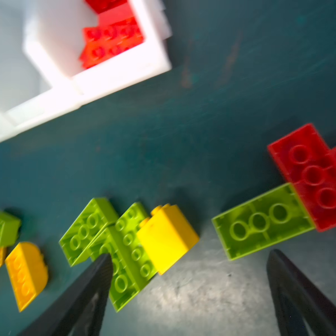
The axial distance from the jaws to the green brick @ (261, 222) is 4.5 cm.
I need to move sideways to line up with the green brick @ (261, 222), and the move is 6.2 cm to the right.
